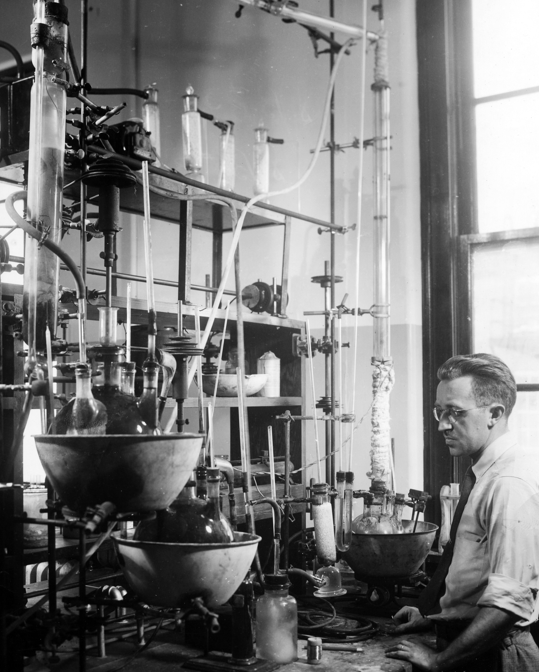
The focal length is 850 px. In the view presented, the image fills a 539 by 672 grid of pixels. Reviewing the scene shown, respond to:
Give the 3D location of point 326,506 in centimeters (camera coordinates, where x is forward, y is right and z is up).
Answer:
(265, 17, -52)

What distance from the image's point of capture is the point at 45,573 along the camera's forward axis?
2897mm

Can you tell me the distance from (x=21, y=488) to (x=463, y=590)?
1.18m

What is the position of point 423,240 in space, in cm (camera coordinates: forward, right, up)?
(353, 64, 40)

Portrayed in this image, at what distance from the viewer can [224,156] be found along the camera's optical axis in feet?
10.2

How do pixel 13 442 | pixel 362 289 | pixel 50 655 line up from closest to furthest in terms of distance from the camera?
pixel 13 442, pixel 50 655, pixel 362 289

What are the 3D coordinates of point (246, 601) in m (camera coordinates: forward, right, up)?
(2.04, -0.05, -0.62)

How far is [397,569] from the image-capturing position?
8.27ft

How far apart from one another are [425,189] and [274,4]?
3.28 ft

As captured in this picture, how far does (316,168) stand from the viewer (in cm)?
369

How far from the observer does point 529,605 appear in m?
2.10

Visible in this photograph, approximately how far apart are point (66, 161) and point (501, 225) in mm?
1975

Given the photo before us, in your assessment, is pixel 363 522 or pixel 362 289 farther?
pixel 362 289

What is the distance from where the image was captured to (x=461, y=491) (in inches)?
94.2

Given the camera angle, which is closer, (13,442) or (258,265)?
(13,442)

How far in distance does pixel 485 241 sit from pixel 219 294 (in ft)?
5.27

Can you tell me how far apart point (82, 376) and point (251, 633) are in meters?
0.86

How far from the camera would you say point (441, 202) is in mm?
3511

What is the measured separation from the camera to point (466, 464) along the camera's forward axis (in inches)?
133

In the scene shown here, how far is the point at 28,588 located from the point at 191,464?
1221mm

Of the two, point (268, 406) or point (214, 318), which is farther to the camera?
point (268, 406)

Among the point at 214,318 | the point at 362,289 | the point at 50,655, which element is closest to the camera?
the point at 50,655

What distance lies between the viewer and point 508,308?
11.1 feet
